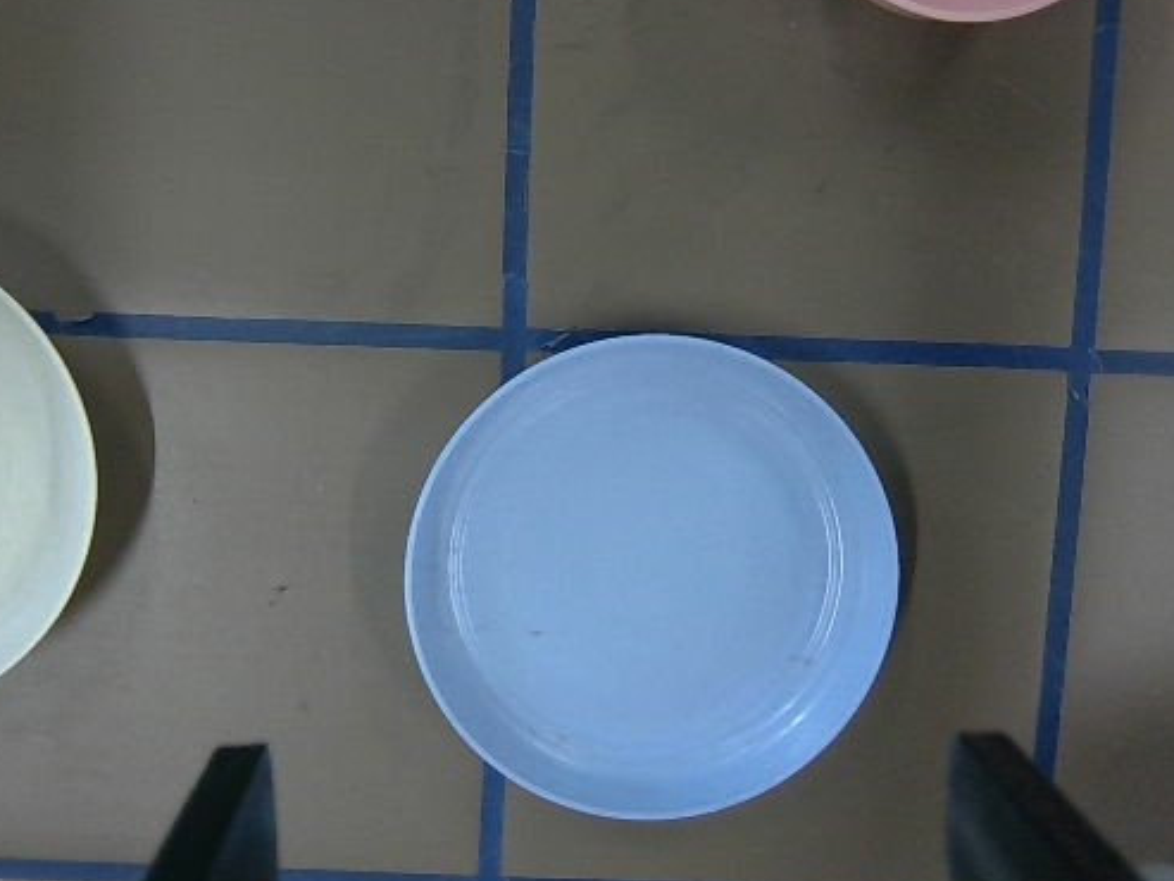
width of the blue plate at 651,553?
(A) 0.07 metres
(B) 0.20 metres
(C) 0.12 metres
(B) 0.20 metres
Guess how far the blue plate at 651,553 is from the lens.
(A) 0.47 metres
(B) 0.66 metres
(A) 0.47 metres
